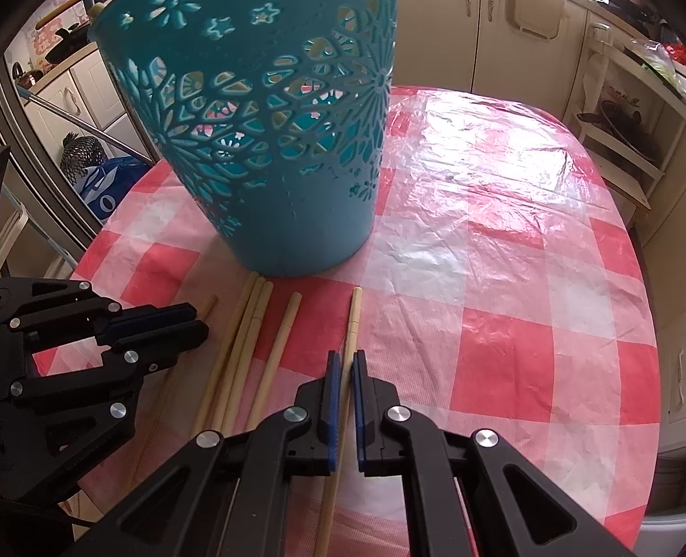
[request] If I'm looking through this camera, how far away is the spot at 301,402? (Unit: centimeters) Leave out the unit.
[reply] 8.8
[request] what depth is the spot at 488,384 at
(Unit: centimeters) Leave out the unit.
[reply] 11.8
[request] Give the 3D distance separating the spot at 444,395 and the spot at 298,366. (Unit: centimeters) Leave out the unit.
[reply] 7.3
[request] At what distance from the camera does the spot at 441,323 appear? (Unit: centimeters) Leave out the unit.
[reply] 13.9
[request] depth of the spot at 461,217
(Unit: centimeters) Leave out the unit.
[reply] 17.8
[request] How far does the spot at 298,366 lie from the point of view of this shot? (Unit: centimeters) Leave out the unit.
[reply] 13.3
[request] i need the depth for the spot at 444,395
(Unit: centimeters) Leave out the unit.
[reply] 11.8
